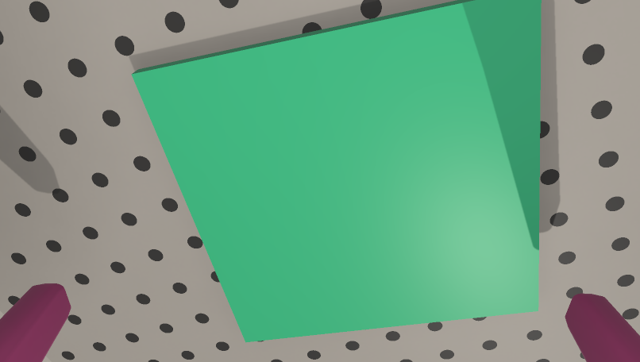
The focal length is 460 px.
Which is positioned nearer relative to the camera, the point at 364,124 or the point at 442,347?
the point at 364,124

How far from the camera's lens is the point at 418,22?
79 mm

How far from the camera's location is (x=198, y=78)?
0.086 meters

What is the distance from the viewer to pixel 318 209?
9.9cm

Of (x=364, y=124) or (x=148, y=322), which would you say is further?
(x=148, y=322)

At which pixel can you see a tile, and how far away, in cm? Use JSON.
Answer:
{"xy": [365, 167], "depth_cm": 9.3}

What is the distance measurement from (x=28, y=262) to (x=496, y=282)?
11.4 centimetres

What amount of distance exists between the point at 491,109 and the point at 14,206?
0.351 feet

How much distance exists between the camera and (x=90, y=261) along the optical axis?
115 mm

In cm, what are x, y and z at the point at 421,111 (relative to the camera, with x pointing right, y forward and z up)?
(1.9, 8.7, 1.3)

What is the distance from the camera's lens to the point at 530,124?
0.284ft

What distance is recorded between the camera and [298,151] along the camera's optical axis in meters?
0.092

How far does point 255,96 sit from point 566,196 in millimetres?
68

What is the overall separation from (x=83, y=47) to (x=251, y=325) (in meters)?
0.074

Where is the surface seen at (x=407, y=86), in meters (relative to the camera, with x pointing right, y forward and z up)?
(0.016, 0.084, 0.017)

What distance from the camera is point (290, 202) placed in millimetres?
99

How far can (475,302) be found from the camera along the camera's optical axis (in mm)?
109
